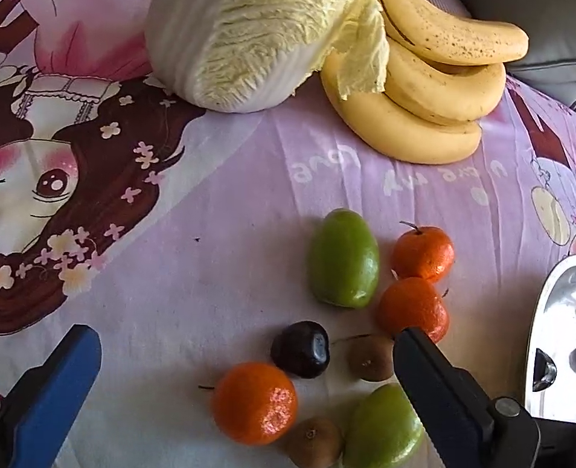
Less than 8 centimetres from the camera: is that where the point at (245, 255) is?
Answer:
no
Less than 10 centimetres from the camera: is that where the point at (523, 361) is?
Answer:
no
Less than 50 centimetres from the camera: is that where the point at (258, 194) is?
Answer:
yes
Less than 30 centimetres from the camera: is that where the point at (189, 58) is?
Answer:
yes
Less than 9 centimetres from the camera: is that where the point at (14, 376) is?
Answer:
no
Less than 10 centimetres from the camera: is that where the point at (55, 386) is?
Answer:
yes
